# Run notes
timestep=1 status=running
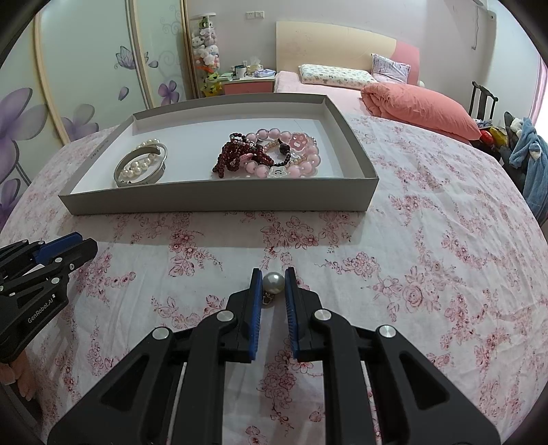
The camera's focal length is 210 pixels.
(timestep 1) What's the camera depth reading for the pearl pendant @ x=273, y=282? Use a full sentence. From the lens, the pearl pendant @ x=273, y=282 is about 11.8 centimetres away.
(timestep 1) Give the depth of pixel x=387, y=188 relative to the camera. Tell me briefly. In camera coordinates, pixel x=387, y=188 has a depth of 18.2 centimetres.
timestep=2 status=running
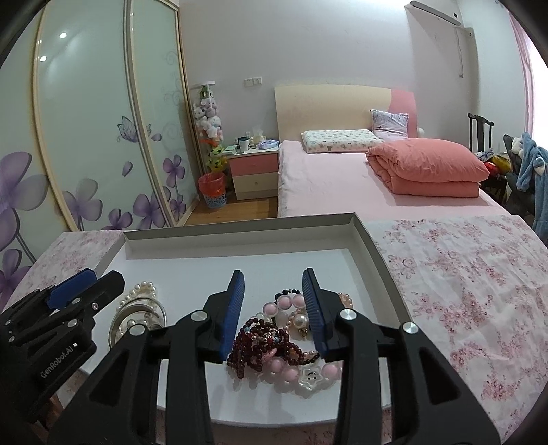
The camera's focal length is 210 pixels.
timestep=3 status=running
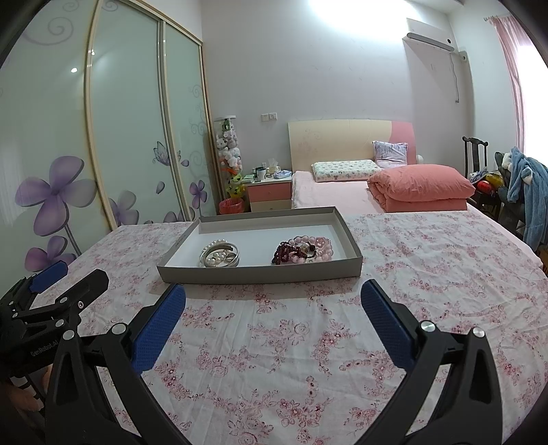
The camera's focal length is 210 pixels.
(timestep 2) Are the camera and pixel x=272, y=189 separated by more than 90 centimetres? Yes.
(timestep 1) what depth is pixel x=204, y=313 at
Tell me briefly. Measured from the camera, pixel x=204, y=313 is 11.5 centimetres away.
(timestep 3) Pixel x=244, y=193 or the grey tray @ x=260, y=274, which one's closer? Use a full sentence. The nearer to the camera, of the grey tray @ x=260, y=274 and pixel x=244, y=193, is the grey tray @ x=260, y=274.
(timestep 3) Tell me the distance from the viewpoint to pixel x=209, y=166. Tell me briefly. The distance between the lens and pixel x=209, y=166 is 221.7 centimetres.
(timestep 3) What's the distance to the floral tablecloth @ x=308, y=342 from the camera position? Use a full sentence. The camera sees the floral tablecloth @ x=308, y=342 at a depth of 20.2 centimetres.
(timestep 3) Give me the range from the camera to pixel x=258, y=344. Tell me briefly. In camera coordinates, pixel x=258, y=344 has a depth of 20.7 centimetres.
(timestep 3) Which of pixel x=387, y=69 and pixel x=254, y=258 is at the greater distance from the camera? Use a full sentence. Between pixel x=387, y=69 and pixel x=254, y=258, the greater distance from the camera belongs to pixel x=387, y=69.
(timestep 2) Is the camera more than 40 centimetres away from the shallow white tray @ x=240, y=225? No.
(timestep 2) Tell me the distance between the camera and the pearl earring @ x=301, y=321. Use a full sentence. The z-distance from the camera to the pearl earring @ x=301, y=321 is 15.7 centimetres.
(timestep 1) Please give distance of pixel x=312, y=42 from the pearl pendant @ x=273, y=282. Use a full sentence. Measured point to point, pixel x=312, y=42 and the pearl pendant @ x=273, y=282 are 214.8 centimetres apart.
